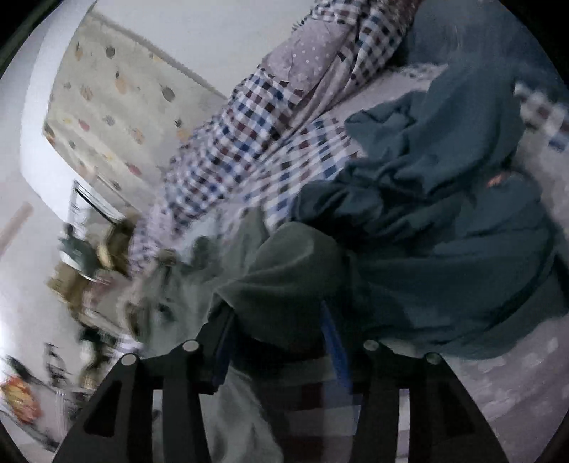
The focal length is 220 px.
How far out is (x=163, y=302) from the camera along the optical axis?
330mm

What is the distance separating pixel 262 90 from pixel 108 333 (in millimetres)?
2051

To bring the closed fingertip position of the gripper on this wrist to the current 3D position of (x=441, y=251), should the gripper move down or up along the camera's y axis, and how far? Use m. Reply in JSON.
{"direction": "up", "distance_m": 0.033}

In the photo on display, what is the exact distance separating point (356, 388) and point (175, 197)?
0.82 meters

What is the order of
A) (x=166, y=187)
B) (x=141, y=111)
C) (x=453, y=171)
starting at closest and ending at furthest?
(x=453, y=171) → (x=166, y=187) → (x=141, y=111)

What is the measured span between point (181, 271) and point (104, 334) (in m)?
1.81

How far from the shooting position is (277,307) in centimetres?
11.6

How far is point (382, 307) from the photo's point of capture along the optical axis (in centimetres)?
13.4

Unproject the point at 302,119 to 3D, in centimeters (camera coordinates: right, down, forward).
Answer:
(5.9, -34.6, 52.0)

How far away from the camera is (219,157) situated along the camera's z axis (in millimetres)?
626

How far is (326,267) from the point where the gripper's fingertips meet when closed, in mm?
36

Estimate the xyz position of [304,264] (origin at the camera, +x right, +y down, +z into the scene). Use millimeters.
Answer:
(14, 10, 126)

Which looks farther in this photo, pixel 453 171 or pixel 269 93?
pixel 269 93

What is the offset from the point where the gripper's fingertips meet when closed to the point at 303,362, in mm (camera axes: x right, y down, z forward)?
(19, 63, 42)

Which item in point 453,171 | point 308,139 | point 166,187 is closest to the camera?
point 453,171

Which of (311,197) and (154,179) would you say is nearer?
(311,197)

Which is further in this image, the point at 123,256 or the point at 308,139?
the point at 123,256

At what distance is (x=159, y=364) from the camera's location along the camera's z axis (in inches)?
2.57

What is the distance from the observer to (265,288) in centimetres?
11.3

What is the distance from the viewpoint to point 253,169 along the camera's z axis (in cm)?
62.1

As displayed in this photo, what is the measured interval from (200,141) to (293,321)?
806mm

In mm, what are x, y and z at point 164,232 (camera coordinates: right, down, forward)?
(-470, -60, 794)

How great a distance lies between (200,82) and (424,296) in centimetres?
120.7

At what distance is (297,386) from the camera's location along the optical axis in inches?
6.27

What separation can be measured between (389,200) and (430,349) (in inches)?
4.35

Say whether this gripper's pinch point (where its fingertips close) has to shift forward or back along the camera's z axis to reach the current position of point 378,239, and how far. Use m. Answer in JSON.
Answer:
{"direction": "forward", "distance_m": 0.025}

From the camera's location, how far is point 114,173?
3.888ft
